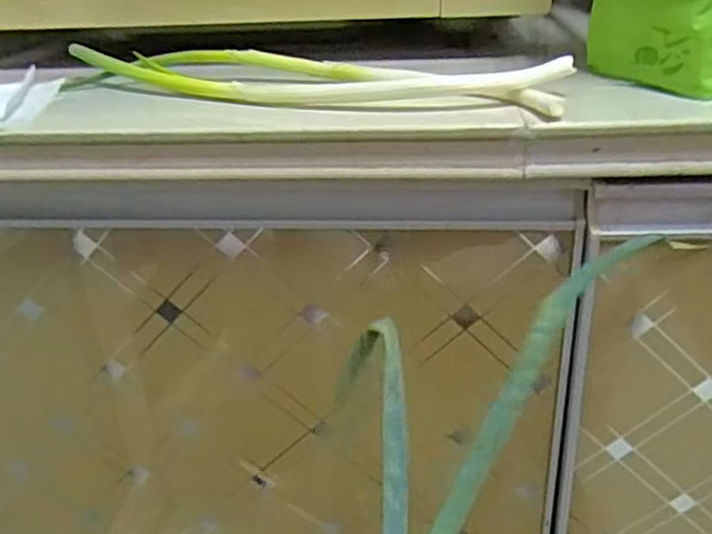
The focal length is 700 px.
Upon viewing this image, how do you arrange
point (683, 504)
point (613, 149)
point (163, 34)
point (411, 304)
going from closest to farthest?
1. point (613, 149)
2. point (683, 504)
3. point (163, 34)
4. point (411, 304)

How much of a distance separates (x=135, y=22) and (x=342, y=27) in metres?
0.182

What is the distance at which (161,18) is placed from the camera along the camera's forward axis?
0.614 m

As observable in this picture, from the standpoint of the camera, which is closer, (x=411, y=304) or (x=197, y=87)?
(x=197, y=87)

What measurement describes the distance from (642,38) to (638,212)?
10.7 cm

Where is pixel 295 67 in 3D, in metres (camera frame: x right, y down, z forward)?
(-0.042, -0.140, 0.493)

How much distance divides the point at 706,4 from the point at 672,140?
8.0 cm

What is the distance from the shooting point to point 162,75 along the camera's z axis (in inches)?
19.05

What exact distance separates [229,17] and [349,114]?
237 mm

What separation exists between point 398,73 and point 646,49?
0.507 ft

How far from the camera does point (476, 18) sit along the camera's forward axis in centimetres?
62.7

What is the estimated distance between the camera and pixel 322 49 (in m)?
0.638

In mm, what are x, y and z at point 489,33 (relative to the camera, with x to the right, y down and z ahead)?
(119, -209, 627)

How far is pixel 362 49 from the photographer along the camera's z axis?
640mm

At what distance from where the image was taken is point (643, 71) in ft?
1.436

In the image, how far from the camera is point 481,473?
1.011 feet

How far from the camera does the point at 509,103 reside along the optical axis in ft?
1.390

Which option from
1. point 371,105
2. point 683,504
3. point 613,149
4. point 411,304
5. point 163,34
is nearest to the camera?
point 613,149

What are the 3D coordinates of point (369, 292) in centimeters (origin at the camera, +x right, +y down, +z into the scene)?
(1.3, 2.6, 70.1)

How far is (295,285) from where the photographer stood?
909 millimetres

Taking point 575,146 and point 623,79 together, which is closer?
point 575,146

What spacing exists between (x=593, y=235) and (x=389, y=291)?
28.9 centimetres
